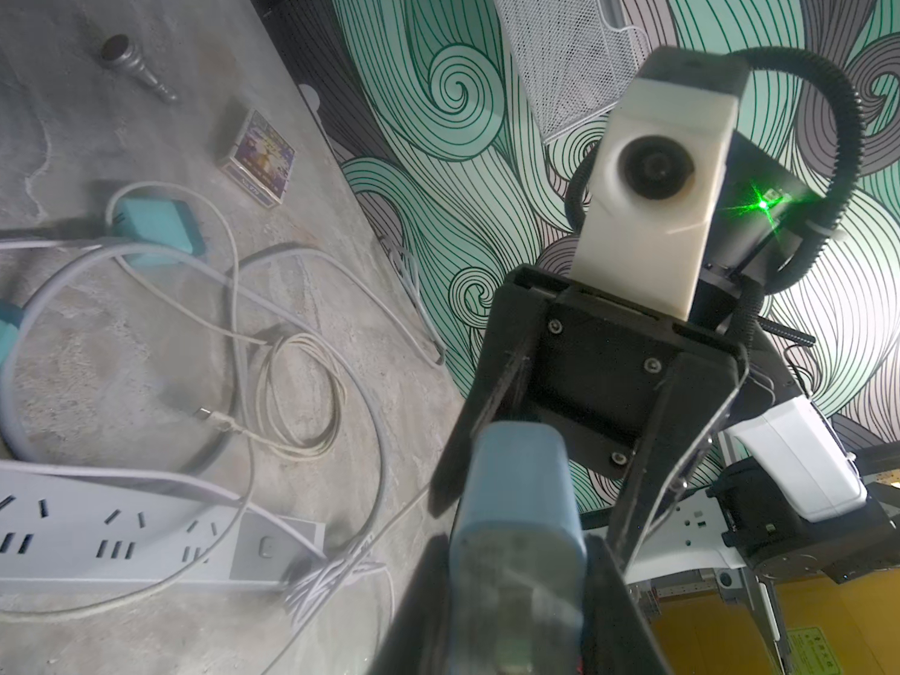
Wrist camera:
For alignment with the power strip near (31,532), the direction of travel is left.
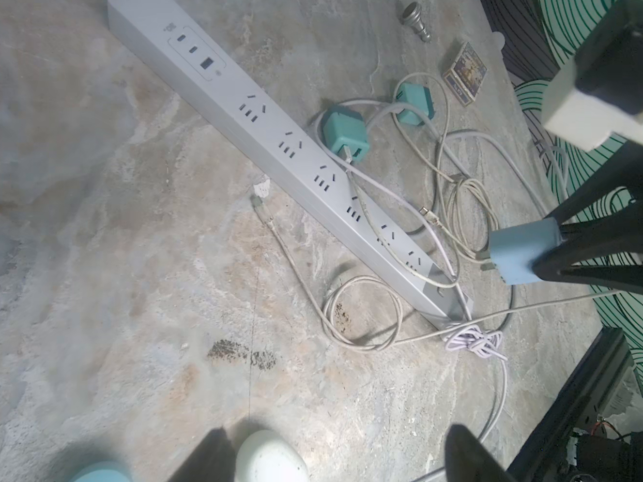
For alignment with the power strip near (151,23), the direction of travel is left.
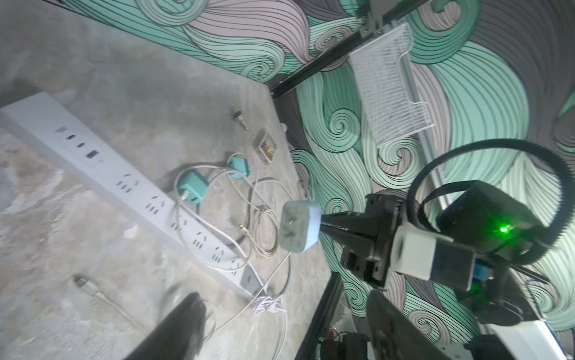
For alignment with the power strip, the direction of travel is left.
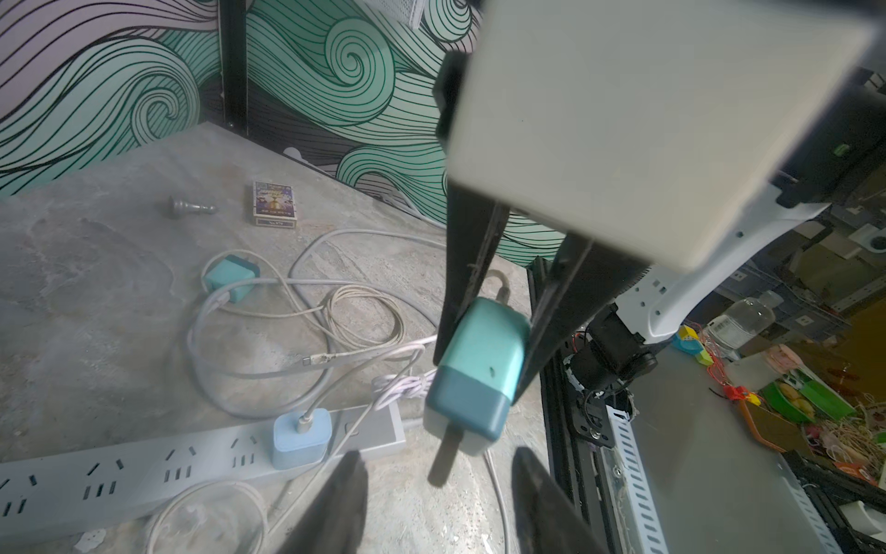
For alignment with the power strip near (72,493), the direction of travel is left.
